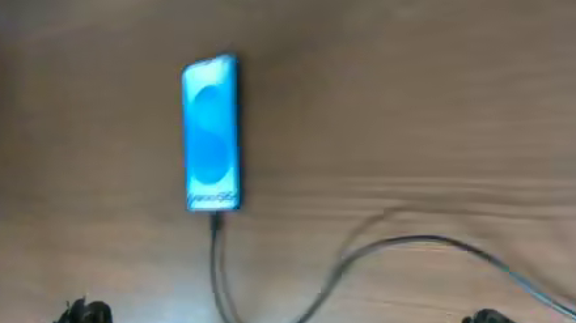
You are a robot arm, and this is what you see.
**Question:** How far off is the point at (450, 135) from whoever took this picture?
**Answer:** I'd estimate 32.3 cm.

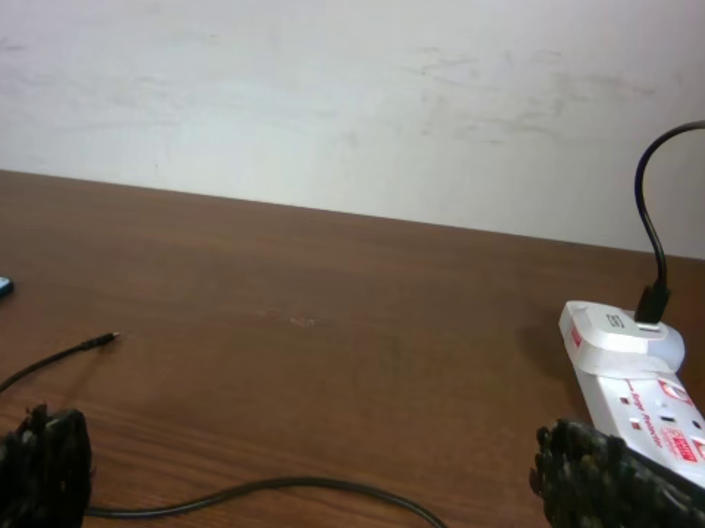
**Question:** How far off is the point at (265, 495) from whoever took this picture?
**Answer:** I'd estimate 26.6 cm.

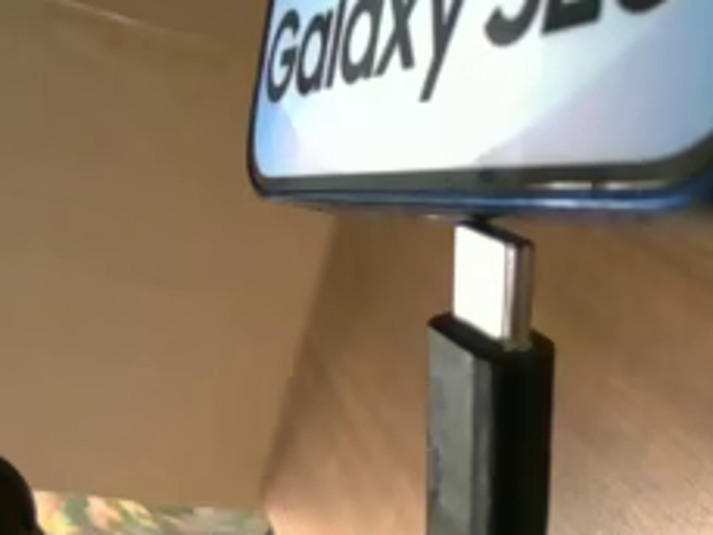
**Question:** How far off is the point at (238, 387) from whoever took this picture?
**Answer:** I'd estimate 91.6 cm.

